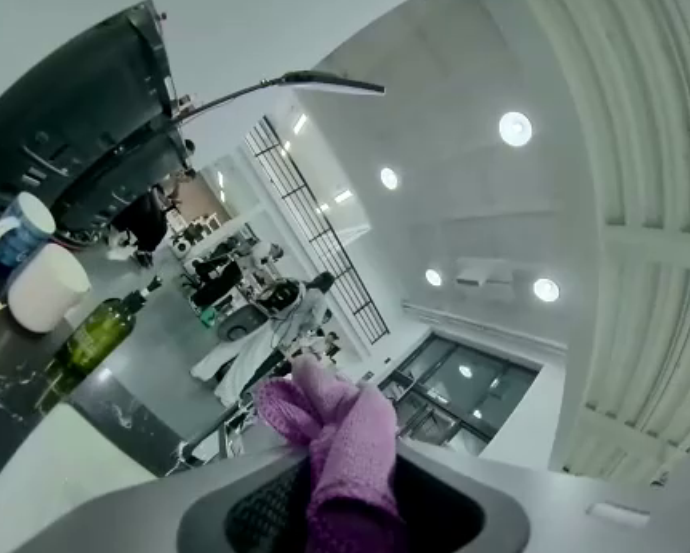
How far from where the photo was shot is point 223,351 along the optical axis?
6.146 feet

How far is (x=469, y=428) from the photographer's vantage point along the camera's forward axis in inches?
149.61

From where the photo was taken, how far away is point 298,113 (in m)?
5.563

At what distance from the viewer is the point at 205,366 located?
1790mm

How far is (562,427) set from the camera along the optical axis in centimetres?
166.6

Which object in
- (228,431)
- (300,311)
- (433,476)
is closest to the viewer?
(433,476)

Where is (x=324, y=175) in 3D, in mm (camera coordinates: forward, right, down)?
(6085, -518, -2561)

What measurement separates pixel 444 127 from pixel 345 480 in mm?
5160

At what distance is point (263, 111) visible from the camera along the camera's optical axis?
9.674 ft

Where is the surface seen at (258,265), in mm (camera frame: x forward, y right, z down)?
(3612, -1307, -194)

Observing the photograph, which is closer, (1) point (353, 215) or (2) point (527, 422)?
(2) point (527, 422)

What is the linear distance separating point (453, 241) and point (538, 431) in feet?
13.494

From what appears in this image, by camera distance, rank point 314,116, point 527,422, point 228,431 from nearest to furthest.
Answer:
point 228,431, point 527,422, point 314,116

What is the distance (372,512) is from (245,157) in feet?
20.050

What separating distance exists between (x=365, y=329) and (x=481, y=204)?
4372 millimetres

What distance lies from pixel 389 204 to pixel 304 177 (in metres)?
2.195

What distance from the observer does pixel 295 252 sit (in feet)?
19.036

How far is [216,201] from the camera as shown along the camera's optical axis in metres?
4.968

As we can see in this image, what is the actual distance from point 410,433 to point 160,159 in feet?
18.473

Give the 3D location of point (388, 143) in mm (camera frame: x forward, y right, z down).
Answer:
(5059, 909, -2896)

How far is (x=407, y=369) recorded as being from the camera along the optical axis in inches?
231.75

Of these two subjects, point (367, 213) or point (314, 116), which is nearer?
point (314, 116)

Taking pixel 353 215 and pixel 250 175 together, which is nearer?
pixel 250 175
